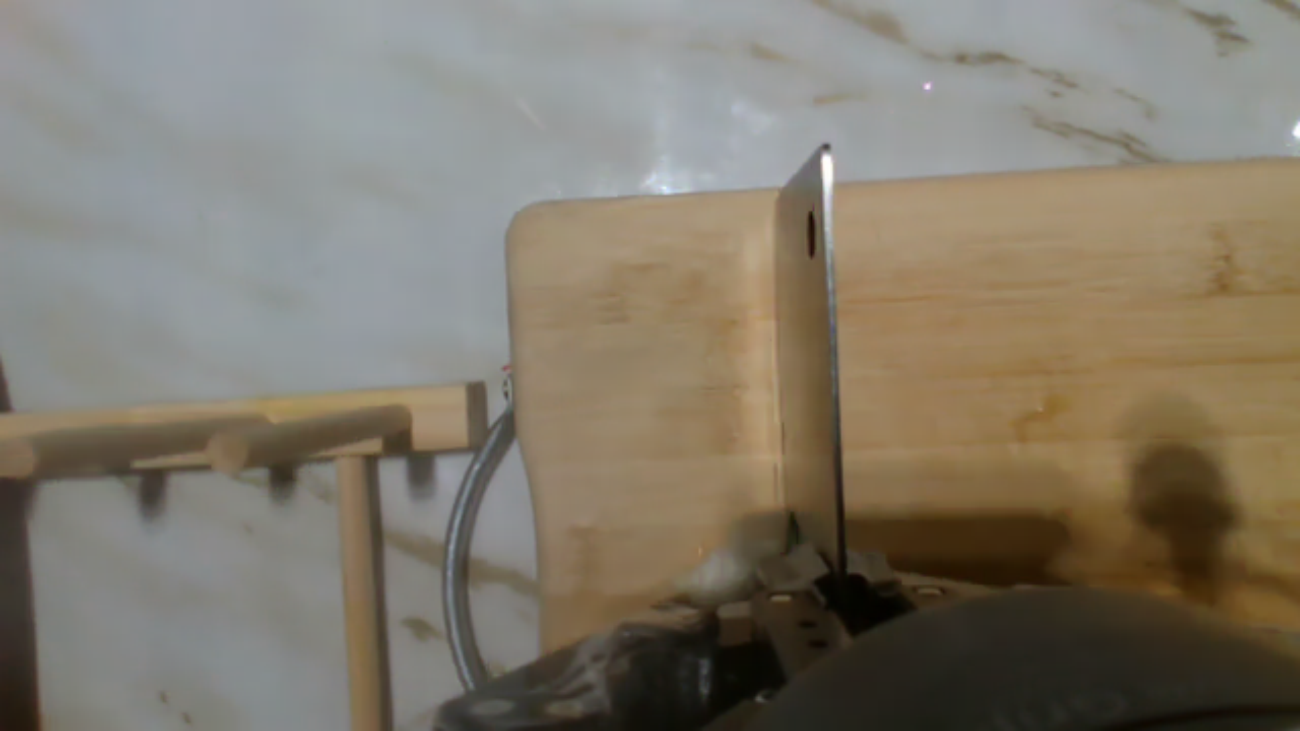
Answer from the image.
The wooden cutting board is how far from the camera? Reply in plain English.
The camera is 0.222m from the wooden cutting board.

